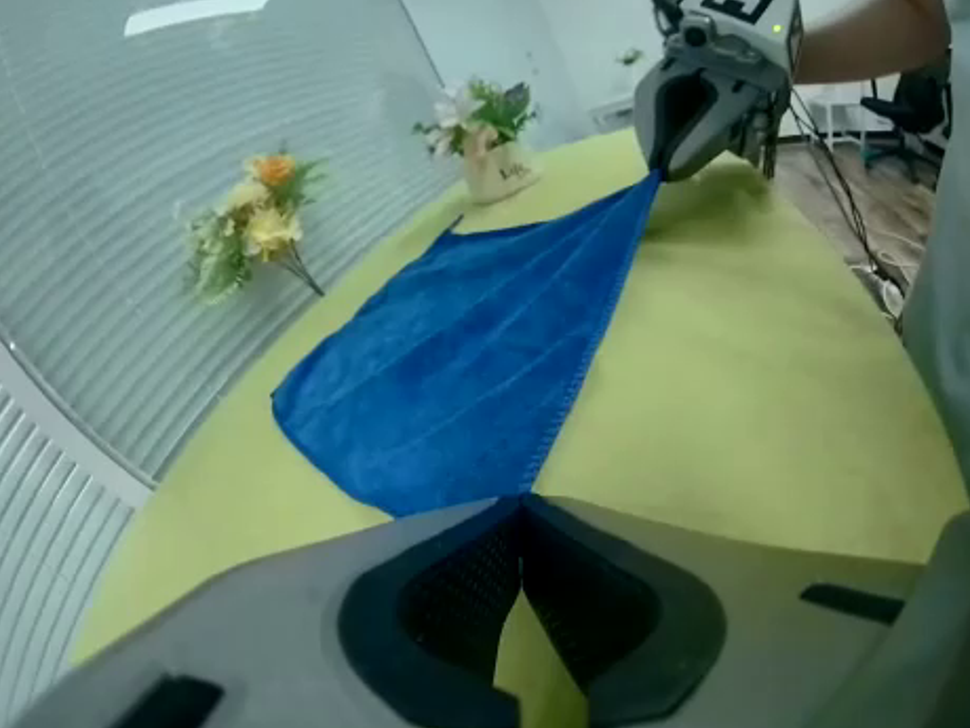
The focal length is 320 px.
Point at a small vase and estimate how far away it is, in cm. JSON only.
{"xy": [494, 174], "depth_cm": 45.2}
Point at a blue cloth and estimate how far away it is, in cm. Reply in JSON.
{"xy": [443, 395], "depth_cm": 17.2}
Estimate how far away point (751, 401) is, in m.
0.11
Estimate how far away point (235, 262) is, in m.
0.32
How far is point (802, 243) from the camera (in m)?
0.15
